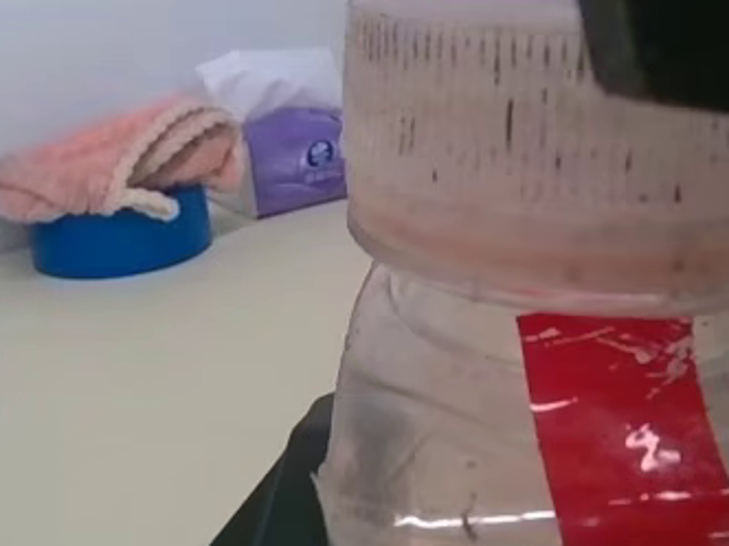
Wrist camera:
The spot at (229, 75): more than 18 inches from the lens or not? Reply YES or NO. YES
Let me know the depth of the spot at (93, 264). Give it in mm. 583 millimetres
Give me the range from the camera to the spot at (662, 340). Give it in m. 0.058 metres
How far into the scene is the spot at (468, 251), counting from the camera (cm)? 6.0 centimetres
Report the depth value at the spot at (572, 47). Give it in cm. 6.1 centimetres
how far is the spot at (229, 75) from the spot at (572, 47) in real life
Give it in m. 0.664 metres
